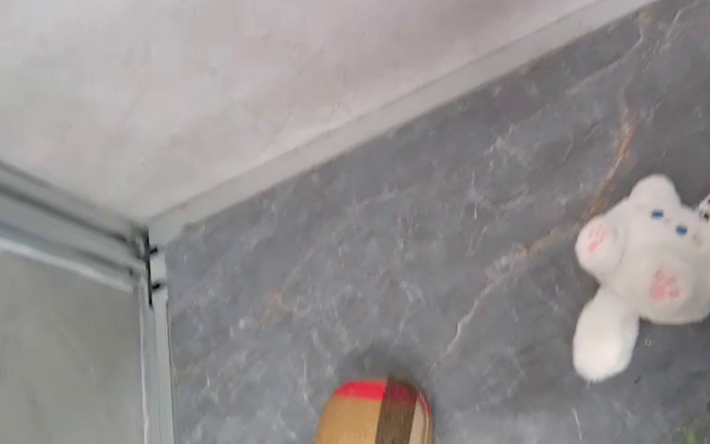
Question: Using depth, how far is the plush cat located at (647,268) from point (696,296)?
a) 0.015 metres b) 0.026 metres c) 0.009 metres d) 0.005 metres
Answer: b) 0.026 metres

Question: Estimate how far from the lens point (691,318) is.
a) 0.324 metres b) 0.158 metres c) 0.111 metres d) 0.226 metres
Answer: d) 0.226 metres

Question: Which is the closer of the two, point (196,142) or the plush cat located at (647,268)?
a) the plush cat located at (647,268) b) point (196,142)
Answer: a) the plush cat located at (647,268)

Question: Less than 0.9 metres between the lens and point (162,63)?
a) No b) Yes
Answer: b) Yes

